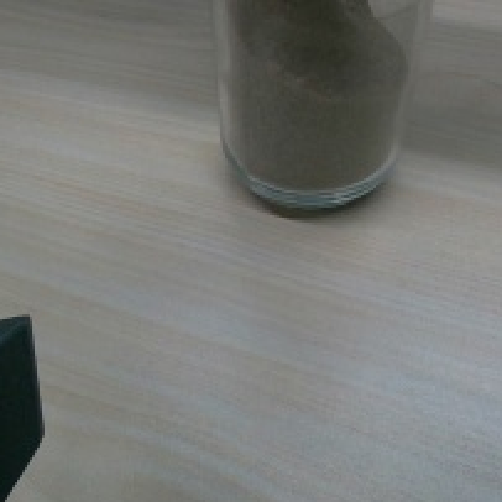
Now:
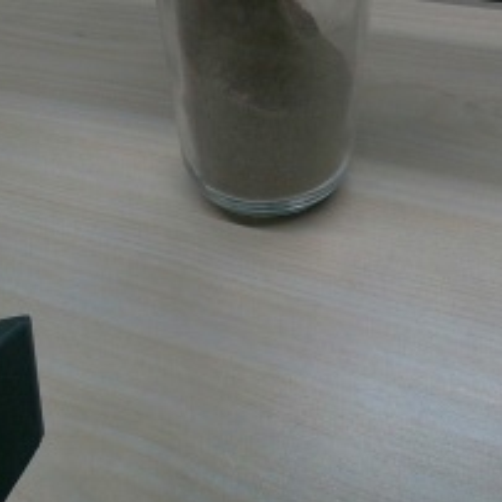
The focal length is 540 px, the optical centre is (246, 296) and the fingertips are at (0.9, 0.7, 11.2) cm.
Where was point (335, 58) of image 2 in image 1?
[388, 42]
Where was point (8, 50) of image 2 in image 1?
[32, 29]
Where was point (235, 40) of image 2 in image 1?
[289, 20]
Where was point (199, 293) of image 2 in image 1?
[241, 288]
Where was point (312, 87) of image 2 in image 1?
[368, 73]
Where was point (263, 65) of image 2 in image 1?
[318, 48]
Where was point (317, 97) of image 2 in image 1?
[373, 84]
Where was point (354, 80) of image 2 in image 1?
[410, 67]
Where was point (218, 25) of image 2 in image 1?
[271, 4]
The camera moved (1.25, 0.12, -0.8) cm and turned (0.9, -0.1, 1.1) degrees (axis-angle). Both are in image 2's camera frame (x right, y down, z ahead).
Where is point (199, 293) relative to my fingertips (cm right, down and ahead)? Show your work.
Match in image 1: (241, 288)
Lens distortion: small
Corrected for the turn = (241, 288) rotated by (-0.9, 0.1, -1.1) degrees = (242, 297)
Parallax in x = 242 - 199 = 43 px
Pixels from centre = 242 - 246 = -4 px
Depth = (focal length * move right - pixels from centre * move ahead) / parallax = (540 * 1.25 - (-4) * (-0.8)) / 43 = (675 - 3.2) / 43 = 671.8 / 43 = 15.6 cm
Right of the camera = (x - centre x) * depth / focal length = (199 - 246) * 15.6 / 540 = -1.4 cm
Down from the camera = (y - centre y) * depth / focal length = (293 - 296) * 15.6 / 540 = -0.1 cm
Offset = (right, down, depth) - fingertips = (-1.4, -0.1, 15.6) - (0.9, 0.7, 11.2) = (-2.3, -0.8, 4.4) cm
If I closed now, would that point be between the fingertips? no
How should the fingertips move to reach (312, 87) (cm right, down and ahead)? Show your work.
Match in image 1: (368, 73)
Lens distortion: small
Corrected for the turn = (368, 73) rotated by (-0.9, 0.1, -1.1) degrees = (364, 80)
Parallax in x = 364 - 312 = 52 px
Pixels from centre = 364 - 246 = 118 px
Depth = (focal length * move right - pixels from centre * move ahead) / parallax = (540 * 1.25 - 118 * (-0.8)) / 52 = (675 - (-94.4)) / 52 = 769.4 / 52 = 14.8 cm
Right of the camera = (x - centre x) * depth / focal length = (312 - 246) * 14.8 / 540 = 1.8 cm
Down from the camera = (y - centre y) * depth / focal length = (87 - 296) * 14.8 / 540 = -5.7 cm
Offset = (right, down, depth) - fingertips = (1.8, -5.7, 14.8) - (0.9, 0.7, 11.2) = (0.9, -6.4, 3.6) cm
If I closed now, would that point be between the fingertips? no
